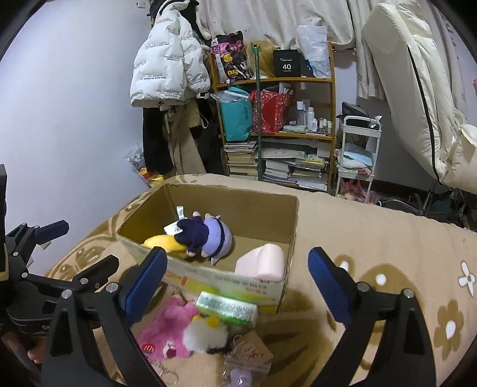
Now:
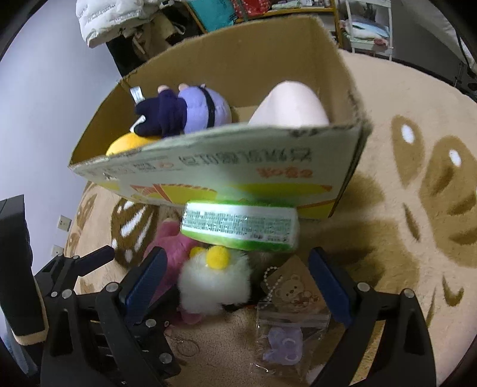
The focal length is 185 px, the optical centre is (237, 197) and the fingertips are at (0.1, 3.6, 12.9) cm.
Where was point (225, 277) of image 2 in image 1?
[214, 332]
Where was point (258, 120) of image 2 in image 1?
[247, 265]
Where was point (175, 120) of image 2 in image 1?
[200, 240]
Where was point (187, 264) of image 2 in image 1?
[192, 323]
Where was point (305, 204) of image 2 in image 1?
[262, 305]
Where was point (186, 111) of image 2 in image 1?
[208, 236]
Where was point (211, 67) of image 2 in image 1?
[228, 207]
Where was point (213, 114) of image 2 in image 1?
[222, 242]
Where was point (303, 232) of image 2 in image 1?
[259, 320]
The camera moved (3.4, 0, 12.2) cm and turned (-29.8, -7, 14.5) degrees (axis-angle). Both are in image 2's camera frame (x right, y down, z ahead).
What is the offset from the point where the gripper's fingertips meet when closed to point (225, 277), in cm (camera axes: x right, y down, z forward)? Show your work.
In image 1: (214, 332)
Lens distortion: too large to triangulate
Estimated depth ≈ 10.7 cm
Right of the camera ≈ -0.7 cm
Down from the camera ≈ 4.9 cm
From the fingertips = (right, down, depth) - fingertips = (-0.7, 4.9, 10.7) - (0.1, 3.6, 12.9) = (-0.8, 1.3, -2.2) cm
Between the fingers? yes
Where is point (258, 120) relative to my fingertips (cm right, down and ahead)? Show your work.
In image 1: (247, 265)
Lens distortion: too large to triangulate
Estimated depth ≈ 11.9 cm
Right of the camera ≈ 1.5 cm
Down from the camera ≈ -5.4 cm
From the fingertips = (right, down, depth) - fingertips = (1.5, -5.4, 11.9) - (0.1, 3.6, 12.9) = (1.4, -9.0, -1.0) cm
Between the fingers? no
